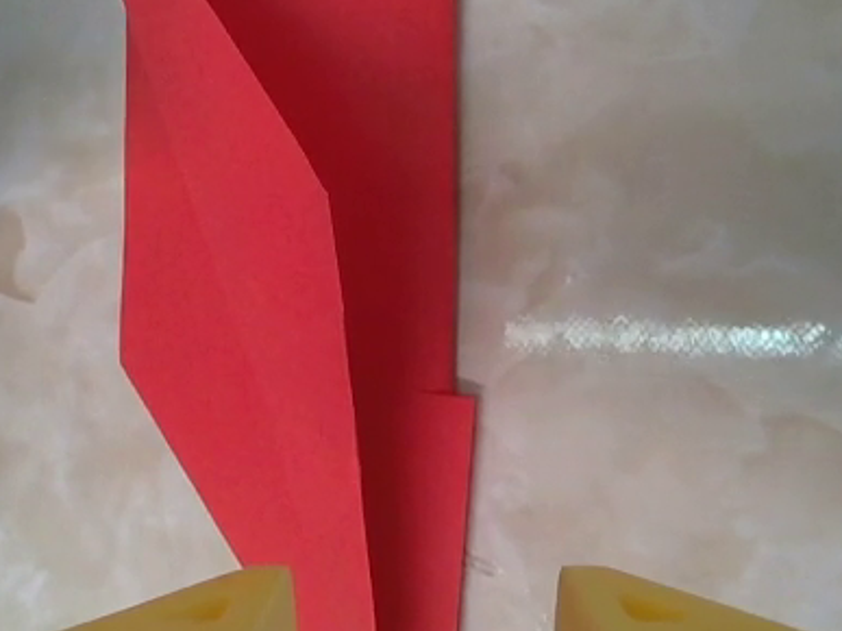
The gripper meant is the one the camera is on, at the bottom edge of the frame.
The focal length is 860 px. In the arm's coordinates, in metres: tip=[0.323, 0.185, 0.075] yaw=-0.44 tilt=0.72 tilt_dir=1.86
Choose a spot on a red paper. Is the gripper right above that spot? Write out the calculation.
Red paper: pixel (288, 279)
Spot straight below the gripper: (613, 504)
Gap right in the picture ≈ -0.060 m
Gap up in the picture ≈ 0.040 m
Picture right, in the arm's axes = (cos(yaw), sin(yaw)) = (cos(-0.44), sin(-0.44)) = (0.905, -0.426)
Picture up, in the arm's axes = (-sin(yaw), cos(yaw)) = (0.426, 0.905)
Move = gap right × picture right + gap up × picture up = -0.060 × (0.905, -0.426) + 0.040 × (0.426, 0.905) = (-0.037, 0.062) m
New position = tip + move = (0.323, 0.185) + (-0.037, 0.062) = (0.286, 0.247) m
Distance to move = √((-0.037)² + 0.062²) = 0.072 m
Lined up (within 0.02 m)? 0.072 ≥ 0.02, so no
